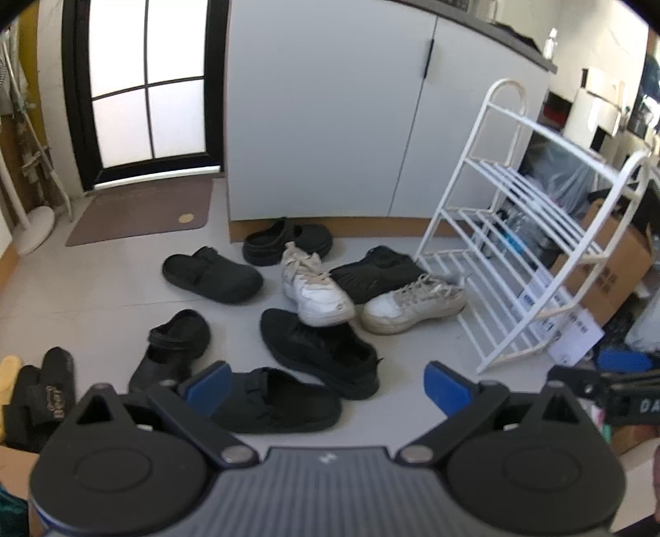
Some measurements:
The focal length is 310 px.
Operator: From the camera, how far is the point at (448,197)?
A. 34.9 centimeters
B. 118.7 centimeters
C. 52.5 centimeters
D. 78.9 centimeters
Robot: D.
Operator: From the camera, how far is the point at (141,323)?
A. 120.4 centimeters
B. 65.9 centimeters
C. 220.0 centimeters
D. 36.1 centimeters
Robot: B.
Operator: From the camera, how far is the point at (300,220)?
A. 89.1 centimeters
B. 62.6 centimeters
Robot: A.
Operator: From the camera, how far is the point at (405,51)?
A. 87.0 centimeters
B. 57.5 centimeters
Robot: B.
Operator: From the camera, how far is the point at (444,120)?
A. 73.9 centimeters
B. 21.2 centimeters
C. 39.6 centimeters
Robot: A.
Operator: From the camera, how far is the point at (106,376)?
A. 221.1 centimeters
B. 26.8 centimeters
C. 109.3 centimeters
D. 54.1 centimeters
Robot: D.
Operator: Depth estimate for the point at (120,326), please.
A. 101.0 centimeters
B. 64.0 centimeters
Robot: B.
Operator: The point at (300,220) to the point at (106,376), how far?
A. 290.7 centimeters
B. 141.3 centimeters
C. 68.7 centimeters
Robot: C.
